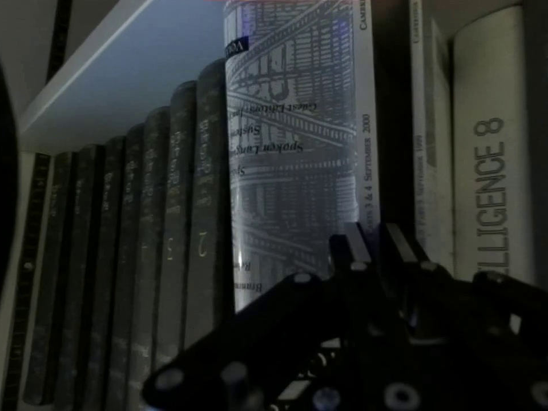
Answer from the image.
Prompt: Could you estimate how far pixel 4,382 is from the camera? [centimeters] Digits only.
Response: 45.6

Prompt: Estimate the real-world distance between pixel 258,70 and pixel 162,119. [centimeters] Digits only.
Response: 20.0

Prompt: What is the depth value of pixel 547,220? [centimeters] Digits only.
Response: 17.8

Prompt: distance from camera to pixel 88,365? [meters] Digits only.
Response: 0.407

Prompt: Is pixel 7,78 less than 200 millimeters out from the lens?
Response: No.

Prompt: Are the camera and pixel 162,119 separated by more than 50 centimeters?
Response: No.

